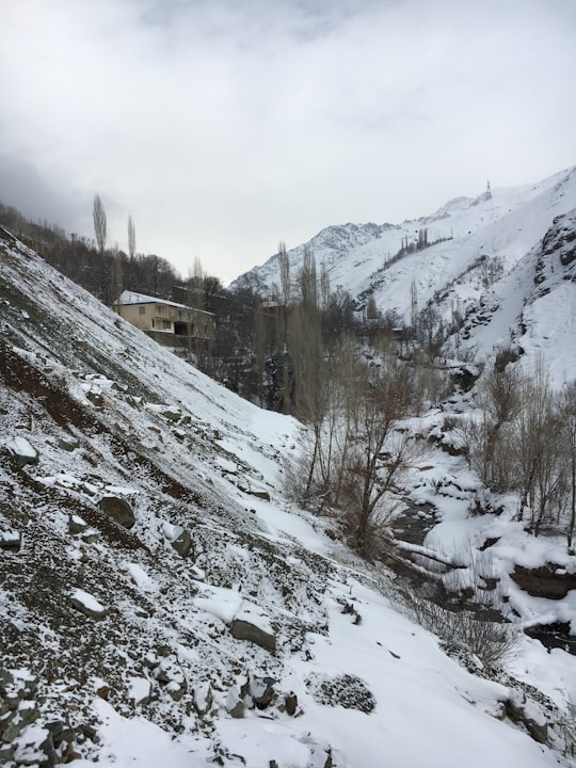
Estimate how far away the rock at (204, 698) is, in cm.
421.1
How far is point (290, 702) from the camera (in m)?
4.496
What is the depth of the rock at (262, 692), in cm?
450.8
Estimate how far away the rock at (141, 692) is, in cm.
393.6
